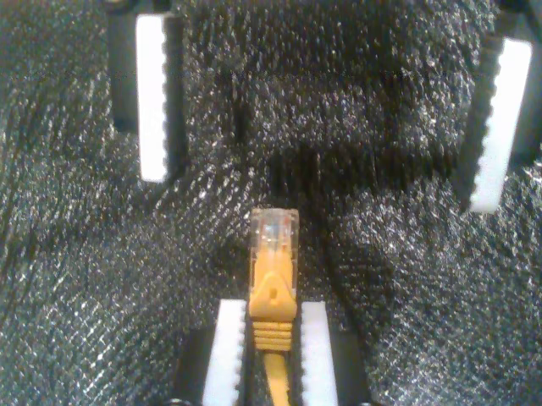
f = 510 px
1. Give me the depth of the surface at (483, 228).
About 359 millimetres.
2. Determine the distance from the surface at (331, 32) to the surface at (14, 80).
Straight line: 253 millimetres.
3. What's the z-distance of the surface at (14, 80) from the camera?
414 millimetres or so.
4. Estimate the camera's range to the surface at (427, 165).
It's roughly 367 millimetres from the lens.
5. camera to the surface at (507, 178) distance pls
I'd estimate 361 millimetres.
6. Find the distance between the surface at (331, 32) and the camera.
387 millimetres or so.
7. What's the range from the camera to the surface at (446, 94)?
It's roughly 370 millimetres from the lens.
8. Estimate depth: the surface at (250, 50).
About 390 millimetres.
